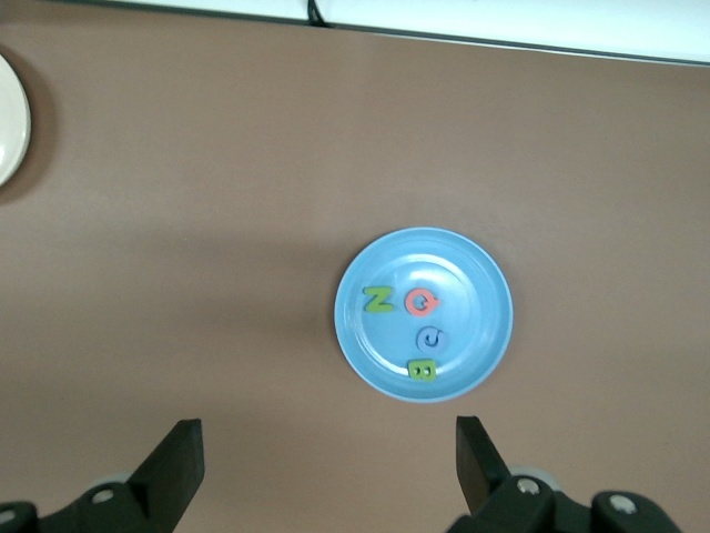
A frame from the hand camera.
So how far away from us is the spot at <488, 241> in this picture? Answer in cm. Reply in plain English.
The spot at <488, 241> lies at roughly 49.8 cm from the camera.
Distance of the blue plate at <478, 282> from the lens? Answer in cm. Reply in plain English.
The scene depth at the blue plate at <478, 282> is 49.0 cm.
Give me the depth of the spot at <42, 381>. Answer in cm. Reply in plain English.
The spot at <42, 381> appears at a camera distance of 53.8 cm.
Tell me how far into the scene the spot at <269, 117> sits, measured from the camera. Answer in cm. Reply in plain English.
The distance between the lens and the spot at <269, 117> is 50.4 cm.
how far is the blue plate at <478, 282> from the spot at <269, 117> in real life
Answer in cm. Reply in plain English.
The actual distance between the spot at <269, 117> and the blue plate at <478, 282> is close to 31.1 cm.
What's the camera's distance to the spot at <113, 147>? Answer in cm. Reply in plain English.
In camera coordinates, the spot at <113, 147> has a depth of 51.6 cm.
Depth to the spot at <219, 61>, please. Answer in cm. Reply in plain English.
Measured from the camera, the spot at <219, 61> is 50.4 cm away.
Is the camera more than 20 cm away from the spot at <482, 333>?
Yes
